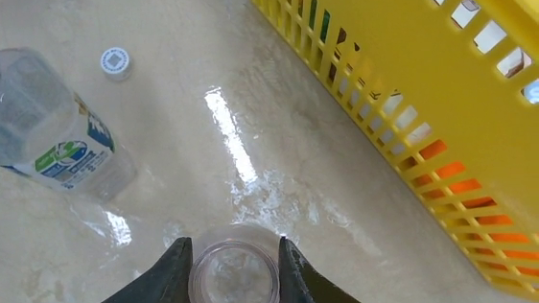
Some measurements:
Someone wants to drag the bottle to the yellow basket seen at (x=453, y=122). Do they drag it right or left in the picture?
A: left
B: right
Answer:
B: right
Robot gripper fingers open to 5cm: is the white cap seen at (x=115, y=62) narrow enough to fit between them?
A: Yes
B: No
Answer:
A: Yes
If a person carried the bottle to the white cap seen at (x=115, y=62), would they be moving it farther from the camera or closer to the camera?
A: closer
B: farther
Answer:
B: farther
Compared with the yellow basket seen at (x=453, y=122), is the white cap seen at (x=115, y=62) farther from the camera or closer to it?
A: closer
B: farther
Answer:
B: farther
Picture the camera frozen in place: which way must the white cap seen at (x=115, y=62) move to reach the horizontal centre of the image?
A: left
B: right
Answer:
B: right
